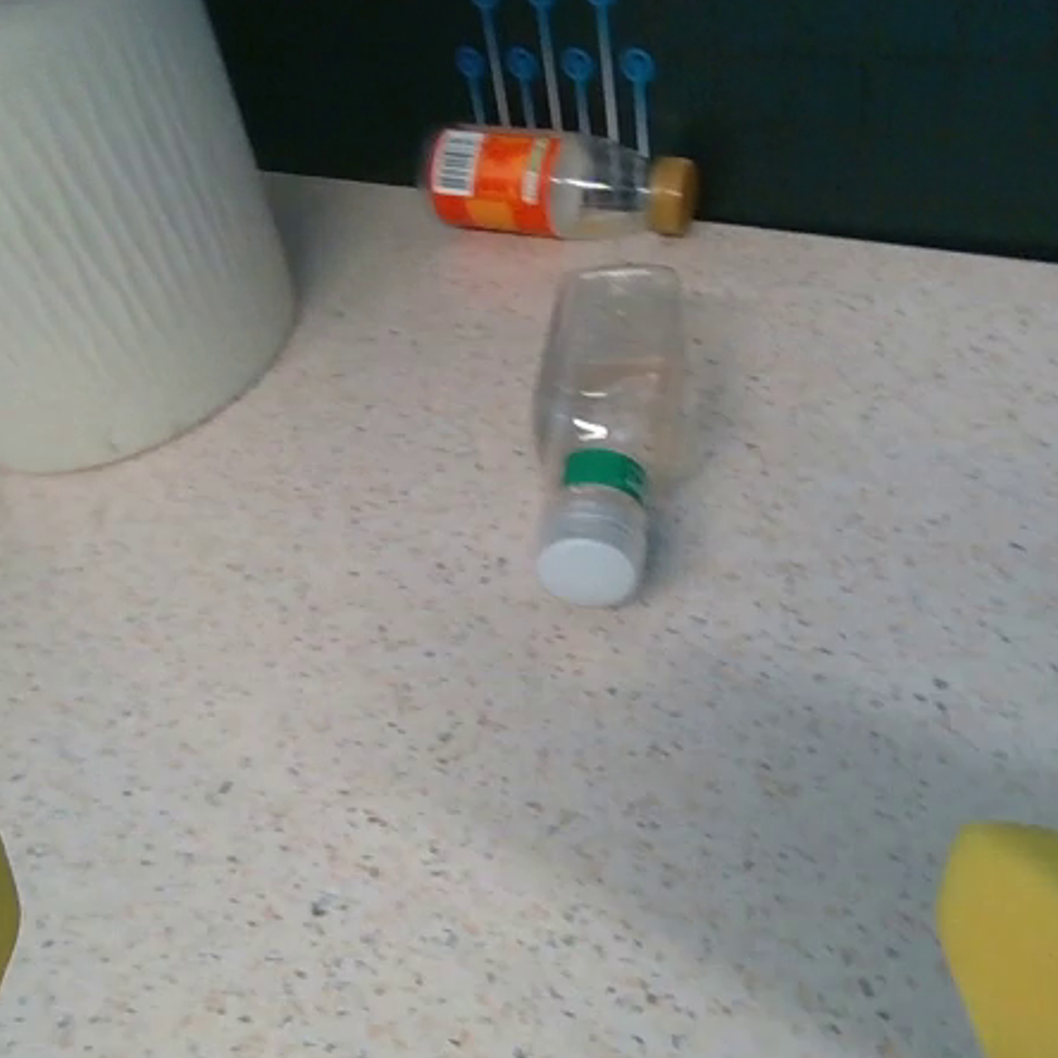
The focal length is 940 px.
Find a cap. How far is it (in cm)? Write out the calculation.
Location: (675, 175)
Edges: (673, 158), (673, 234)
Size in pixels = 234 - 158 = 76 px
Real size ≈ 4.0 cm
Depth = focal length · real size / size in pixels = 940 · 4.0 / 76 = 49.5 cm
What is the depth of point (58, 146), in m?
0.389
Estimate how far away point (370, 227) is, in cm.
62.1
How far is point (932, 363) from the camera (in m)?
0.415
